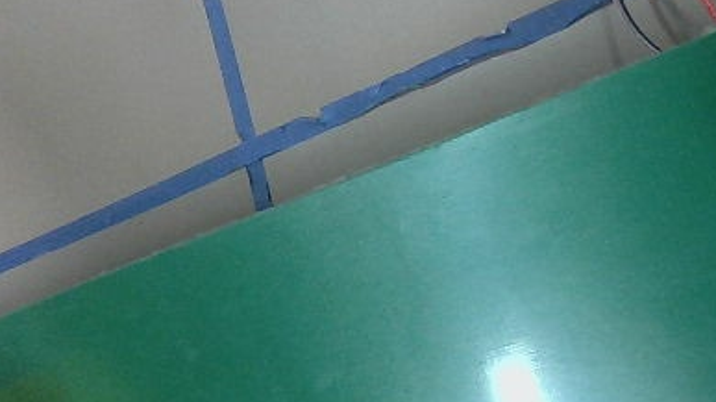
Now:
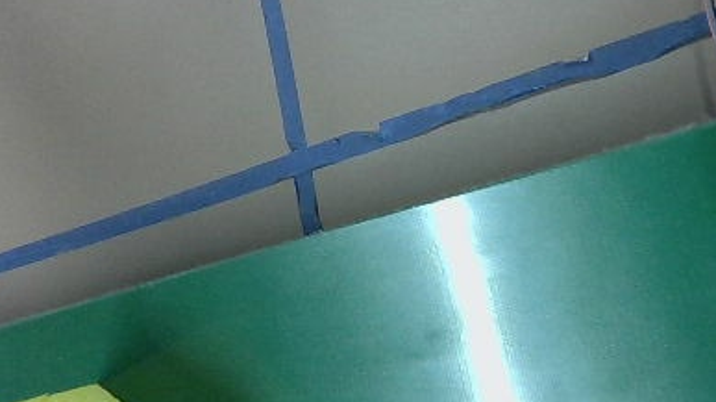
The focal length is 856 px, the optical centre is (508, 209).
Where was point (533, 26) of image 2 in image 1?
[454, 4]
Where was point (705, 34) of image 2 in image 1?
[609, 0]
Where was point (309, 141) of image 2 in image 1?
[258, 131]
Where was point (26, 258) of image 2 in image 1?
[8, 263]
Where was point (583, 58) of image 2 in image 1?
[502, 31]
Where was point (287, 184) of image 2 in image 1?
[240, 173]
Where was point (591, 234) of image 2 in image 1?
[494, 196]
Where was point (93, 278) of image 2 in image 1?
[71, 278]
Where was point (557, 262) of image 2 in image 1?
[467, 225]
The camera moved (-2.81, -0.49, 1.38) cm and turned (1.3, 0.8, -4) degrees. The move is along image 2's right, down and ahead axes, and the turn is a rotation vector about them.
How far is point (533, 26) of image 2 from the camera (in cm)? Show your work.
In image 1: (454, 4)
Lens distortion: small
With the camera's turn undone = (454, 4) rotated by (-1.3, -0.8, 4) degrees = (456, 21)
Disparity in x = 456 − 533 = -77 px
Pixels from centre = 456 − 508 = -52 px
Depth = (focal length × move right − pixels from centre × move ahead) ÷ disparity = (856 × (-2.81) − (-52) × 1.38) ÷ (-77) = (-2405.36 − (-71.76)) ÷ (-77) = -2333.6 ÷ (-77) = 30.3 cm
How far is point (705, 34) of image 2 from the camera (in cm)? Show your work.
In image 1: (609, 0)
Lens distortion: small
With the camera's turn undone = (609, 0) rotated by (-1.3, -0.8, 4) degrees = (610, 28)
Disparity in x = 610 − 705 = -95 px
Pixels from centre = 610 − 508 = 102 px
Depth = (focal length × move right − pixels from centre × move ahead) ÷ disparity = (856 × (-2.81) − 102 × 1.38) ÷ (-95) = (-2405.36 − 140.76) ÷ (-95) = -2546.12 ÷ (-95) = 26.8 cm
